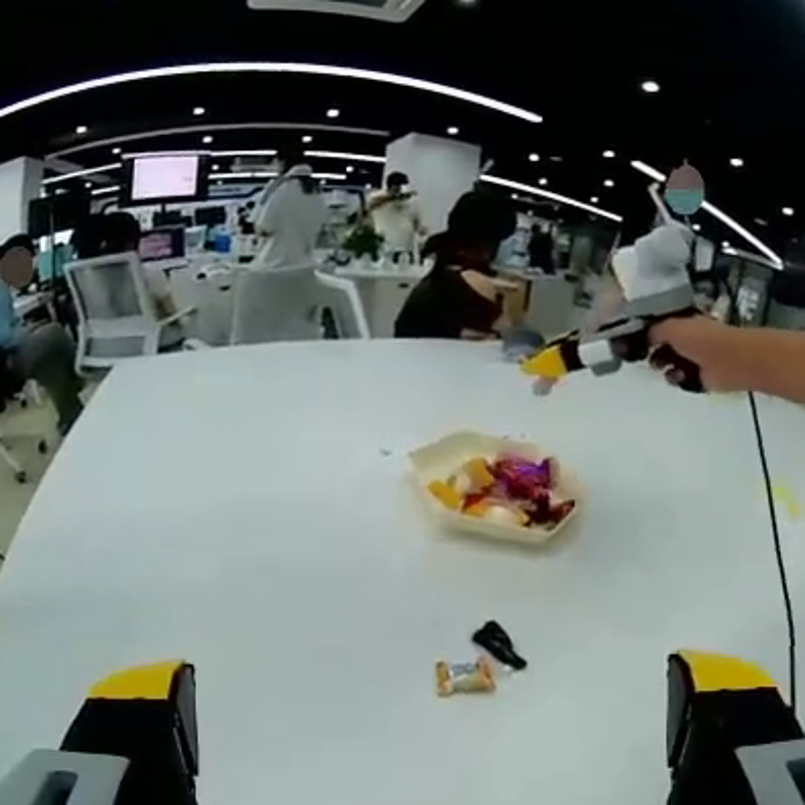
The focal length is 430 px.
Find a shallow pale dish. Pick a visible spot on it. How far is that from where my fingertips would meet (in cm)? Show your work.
Where the fingertips would meet: pixel (414, 628), depth: about 12.4 cm
Shallow pale dish: pixel (437, 461), depth: about 54.5 cm
Ahead = object depth - fingertip depth = 54.5 - 12.4 = 42.1 cm
Right of the fingertips: about 2.0 cm
Down from the fingertips: about -5.1 cm
Distance = sqrt(ahead^2 + right^2 + down^2) = sqrt(42.1^2 + 2.0^2 + (-5.1)^2) = 42.5 cm
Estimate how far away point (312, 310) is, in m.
1.557
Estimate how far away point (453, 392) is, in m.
0.812
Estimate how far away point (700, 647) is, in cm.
32.0
